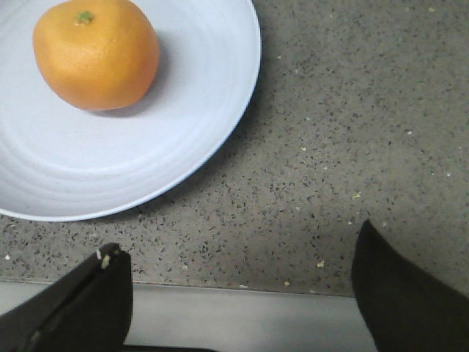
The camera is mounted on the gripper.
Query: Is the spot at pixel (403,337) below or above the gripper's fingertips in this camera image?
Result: Below.
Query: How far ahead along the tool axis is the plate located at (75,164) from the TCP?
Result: 12.4 centimetres.
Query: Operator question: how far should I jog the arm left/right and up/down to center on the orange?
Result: Left: 7.7 centimetres and up: 6.3 centimetres.
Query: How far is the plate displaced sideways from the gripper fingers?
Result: Left: 10.6 centimetres.
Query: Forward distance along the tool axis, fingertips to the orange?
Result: 11.0 centimetres.
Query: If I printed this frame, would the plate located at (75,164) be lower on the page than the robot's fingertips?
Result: No.
